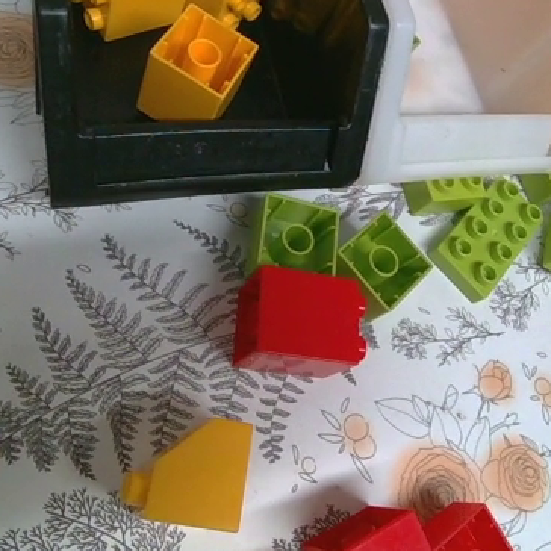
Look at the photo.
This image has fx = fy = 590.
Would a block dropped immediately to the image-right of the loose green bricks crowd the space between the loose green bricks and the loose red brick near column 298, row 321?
no

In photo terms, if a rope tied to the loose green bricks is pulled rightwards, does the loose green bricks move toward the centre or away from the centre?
away from the centre

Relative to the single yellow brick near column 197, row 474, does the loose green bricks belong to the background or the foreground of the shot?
the background

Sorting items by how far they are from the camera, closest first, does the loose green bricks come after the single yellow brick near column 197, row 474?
yes

